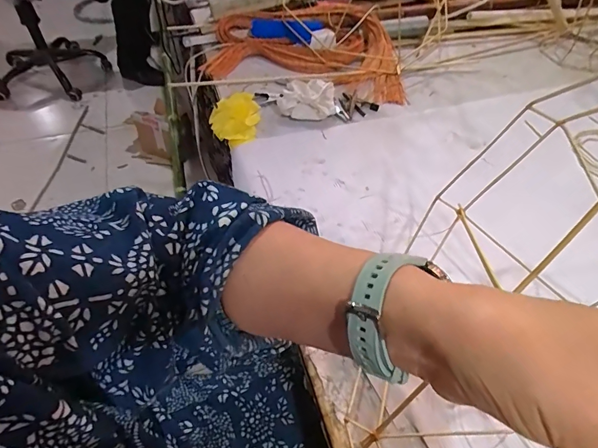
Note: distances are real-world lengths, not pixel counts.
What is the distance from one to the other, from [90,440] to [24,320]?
97 millimetres

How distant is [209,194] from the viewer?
0.278 meters

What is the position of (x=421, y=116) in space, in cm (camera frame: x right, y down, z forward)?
(21.5, -18.8, 68.7)

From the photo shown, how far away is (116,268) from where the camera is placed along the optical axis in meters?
0.226

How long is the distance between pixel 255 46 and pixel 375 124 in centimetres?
30.8

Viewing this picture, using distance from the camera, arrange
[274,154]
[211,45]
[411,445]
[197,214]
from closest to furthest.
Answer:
[197,214]
[411,445]
[274,154]
[211,45]

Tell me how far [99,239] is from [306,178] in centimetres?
36.5

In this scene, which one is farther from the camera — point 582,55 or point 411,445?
point 582,55

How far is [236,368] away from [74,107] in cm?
206.3

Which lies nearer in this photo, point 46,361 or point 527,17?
point 46,361

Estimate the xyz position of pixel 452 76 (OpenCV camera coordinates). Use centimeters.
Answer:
(30.6, -29.5, 77.9)

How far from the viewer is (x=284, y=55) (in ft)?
2.522

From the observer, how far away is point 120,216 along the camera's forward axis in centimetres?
26.9

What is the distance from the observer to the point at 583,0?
0.879m

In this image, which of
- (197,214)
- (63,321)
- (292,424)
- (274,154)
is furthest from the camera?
(274,154)

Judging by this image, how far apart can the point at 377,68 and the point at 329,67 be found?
0.308 feet

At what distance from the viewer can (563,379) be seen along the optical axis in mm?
139

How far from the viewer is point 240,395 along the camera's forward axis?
0.461m

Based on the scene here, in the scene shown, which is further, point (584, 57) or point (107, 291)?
point (584, 57)

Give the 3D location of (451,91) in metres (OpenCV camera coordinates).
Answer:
(0.288, -0.250, 0.740)

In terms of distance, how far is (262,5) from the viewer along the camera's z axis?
82.2 centimetres

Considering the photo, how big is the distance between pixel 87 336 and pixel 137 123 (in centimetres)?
163.4

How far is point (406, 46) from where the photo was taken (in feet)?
2.689
